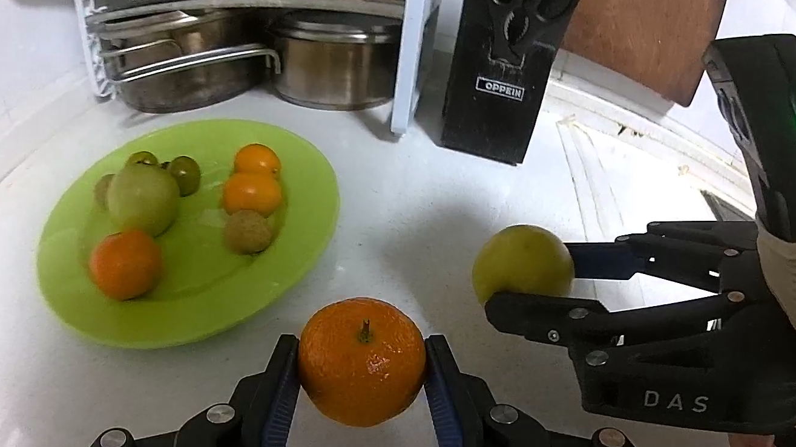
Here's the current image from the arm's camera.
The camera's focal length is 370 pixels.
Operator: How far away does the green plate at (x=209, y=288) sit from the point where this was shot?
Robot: 7.7 inches
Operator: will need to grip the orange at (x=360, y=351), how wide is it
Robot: 1.4 inches
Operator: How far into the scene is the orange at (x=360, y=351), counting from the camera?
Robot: 3.8 inches
